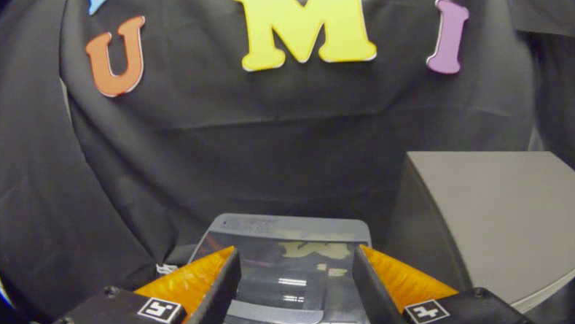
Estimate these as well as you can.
From where this photo was taken, how far away is the surface at (157, 8)? Round it. Answer: 47 cm
Depth of the washer located at (288, 288) from the viewer? Round it. Answer: 38 cm
Given the surface at (201, 28) and the surface at (288, 198), return the one farther from the camera. Answer: the surface at (288, 198)
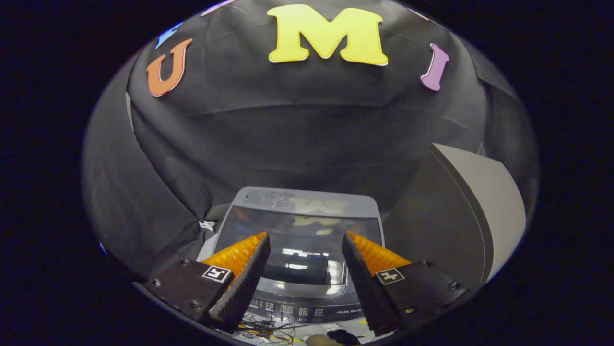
From where this photo was taken, how far away is the grey top-loading washing machine located at (307, 204)? Round it. Answer: 31 cm
Depth of the surface at (241, 185) from the viewer? Round it. Answer: 72 cm
Given the surface at (325, 116) and the surface at (381, 177), return the one farther from the camera. Answer: the surface at (381, 177)
